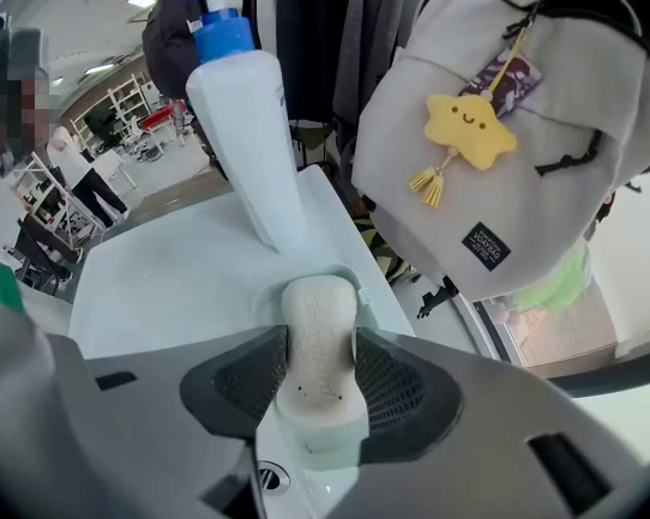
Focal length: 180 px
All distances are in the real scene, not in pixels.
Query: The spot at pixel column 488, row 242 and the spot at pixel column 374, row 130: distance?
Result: ~6.9 inches
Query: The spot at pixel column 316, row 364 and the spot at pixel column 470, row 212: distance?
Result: ~7.6 inches
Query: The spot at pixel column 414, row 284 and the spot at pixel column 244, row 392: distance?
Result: ~33.8 inches
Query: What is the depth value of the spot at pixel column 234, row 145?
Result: ~3.1 inches
